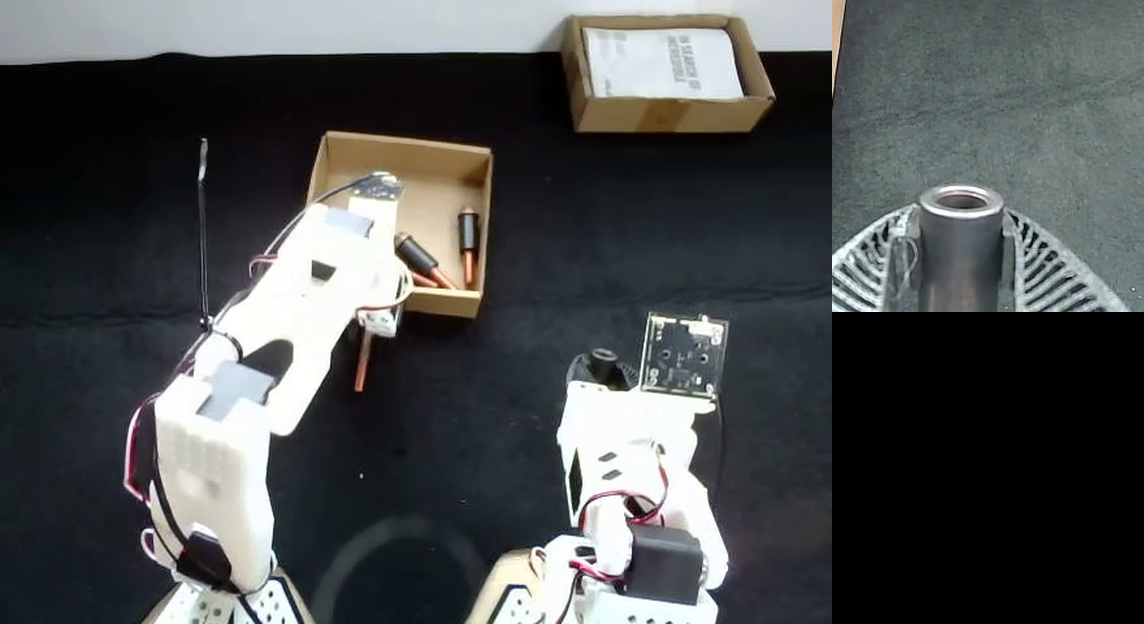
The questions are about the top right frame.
Out of point (929, 185) and the dark sleeve at (959, 283), the one further from the camera is point (929, 185).
Point (999, 20) lies at roughly 12.1in from the camera.
Of the two, point (840, 57) and point (988, 199), the farther is point (840, 57).
Point (951, 34) is at a depth of 11.9in.
The estimated depth of point (850, 197) from the camera is 10.2in.
The dark sleeve at (959, 283) and point (951, 34) are 8.2in apart.
